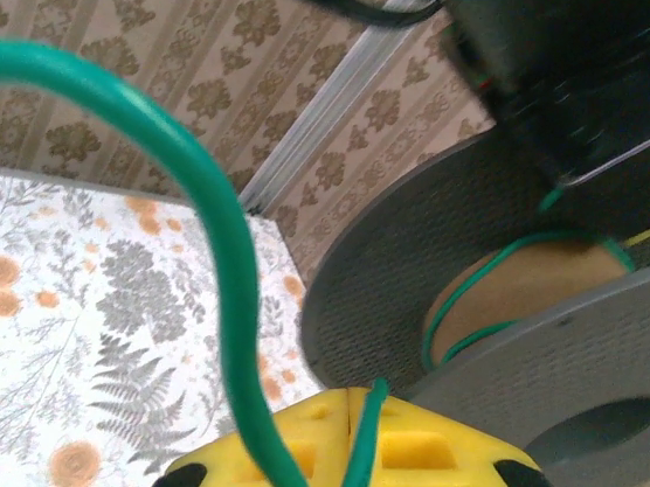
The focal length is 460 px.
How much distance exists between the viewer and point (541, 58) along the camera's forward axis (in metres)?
0.101

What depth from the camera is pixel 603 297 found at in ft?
0.318

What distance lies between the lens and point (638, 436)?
17.3 centimetres

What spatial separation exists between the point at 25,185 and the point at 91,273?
14.5cm

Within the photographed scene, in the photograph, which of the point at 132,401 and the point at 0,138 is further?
the point at 0,138

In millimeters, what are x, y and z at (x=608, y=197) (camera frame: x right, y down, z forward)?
(82, -13, 128)

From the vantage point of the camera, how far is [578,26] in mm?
92

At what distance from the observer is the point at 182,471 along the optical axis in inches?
2.47

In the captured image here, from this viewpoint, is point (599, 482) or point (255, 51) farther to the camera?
point (255, 51)

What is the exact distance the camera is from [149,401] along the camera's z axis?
1.609ft

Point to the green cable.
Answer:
[216,215]

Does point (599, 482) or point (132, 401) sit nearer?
point (599, 482)

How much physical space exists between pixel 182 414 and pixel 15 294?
0.695 ft

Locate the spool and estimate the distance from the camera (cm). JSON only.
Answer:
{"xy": [374, 273], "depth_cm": 17.3}

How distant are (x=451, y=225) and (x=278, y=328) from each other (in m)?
0.545

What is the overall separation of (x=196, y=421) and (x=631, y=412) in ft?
1.458

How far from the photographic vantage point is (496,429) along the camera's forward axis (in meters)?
0.138

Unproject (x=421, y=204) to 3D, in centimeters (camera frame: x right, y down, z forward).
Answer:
(3.3, -1.3, 15.4)

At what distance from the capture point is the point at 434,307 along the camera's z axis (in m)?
0.191
